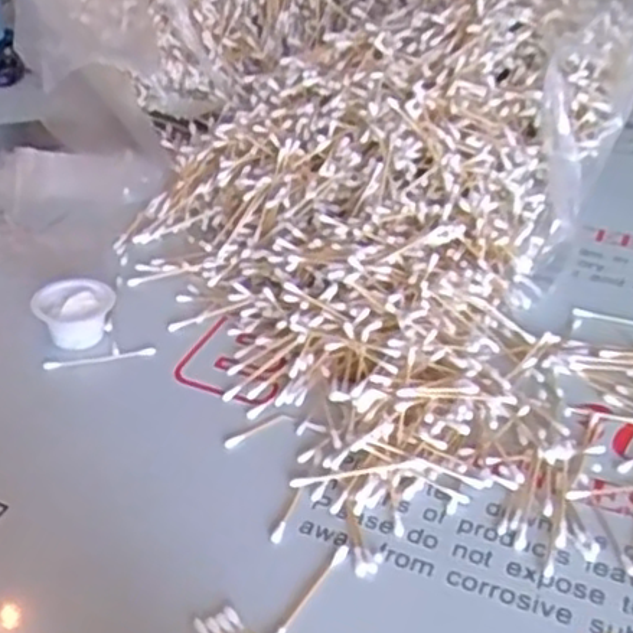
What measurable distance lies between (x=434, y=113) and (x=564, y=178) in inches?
4.24

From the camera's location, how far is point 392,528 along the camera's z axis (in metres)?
0.471

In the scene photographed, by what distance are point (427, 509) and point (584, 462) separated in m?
0.097

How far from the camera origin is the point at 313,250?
605 mm

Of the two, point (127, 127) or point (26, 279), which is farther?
point (127, 127)

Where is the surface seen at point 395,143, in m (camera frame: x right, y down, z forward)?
(0.056, -0.122, 0.641)

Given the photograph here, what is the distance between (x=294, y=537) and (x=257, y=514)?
26 mm

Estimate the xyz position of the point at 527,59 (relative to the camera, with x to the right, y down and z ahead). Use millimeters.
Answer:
(151, -185, 661)

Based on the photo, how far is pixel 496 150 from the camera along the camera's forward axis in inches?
25.65

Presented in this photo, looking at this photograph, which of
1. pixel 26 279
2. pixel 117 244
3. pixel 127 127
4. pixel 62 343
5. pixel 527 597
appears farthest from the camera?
pixel 127 127

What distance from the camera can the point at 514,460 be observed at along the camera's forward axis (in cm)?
50.9

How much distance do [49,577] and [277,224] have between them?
318mm

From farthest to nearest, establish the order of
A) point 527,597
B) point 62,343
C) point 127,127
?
point 127,127 → point 62,343 → point 527,597

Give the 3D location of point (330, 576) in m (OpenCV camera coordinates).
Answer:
(0.007, 0.129, 0.441)

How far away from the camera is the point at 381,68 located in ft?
2.148

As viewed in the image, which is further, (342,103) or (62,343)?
(342,103)

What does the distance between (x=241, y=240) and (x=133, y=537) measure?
0.282 meters

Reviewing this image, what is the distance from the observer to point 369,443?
50.2cm

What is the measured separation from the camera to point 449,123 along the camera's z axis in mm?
651

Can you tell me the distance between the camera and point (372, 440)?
50.3cm

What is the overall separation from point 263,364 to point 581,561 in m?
0.231

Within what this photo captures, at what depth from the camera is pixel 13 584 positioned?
0.431 m

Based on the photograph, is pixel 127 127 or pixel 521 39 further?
pixel 127 127
